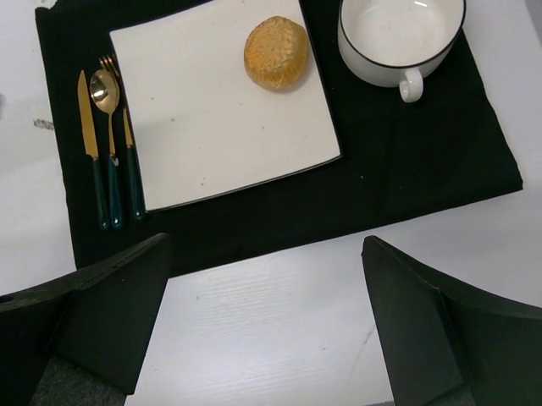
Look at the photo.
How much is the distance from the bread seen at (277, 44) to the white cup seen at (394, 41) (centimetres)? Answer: Approximately 11.9 centimetres.
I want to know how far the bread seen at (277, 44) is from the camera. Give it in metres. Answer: I'd say 0.309 metres.
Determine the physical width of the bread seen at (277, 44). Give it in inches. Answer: My estimate is 2.4 inches.
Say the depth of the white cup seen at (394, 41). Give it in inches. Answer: Looks like 13.0 inches.
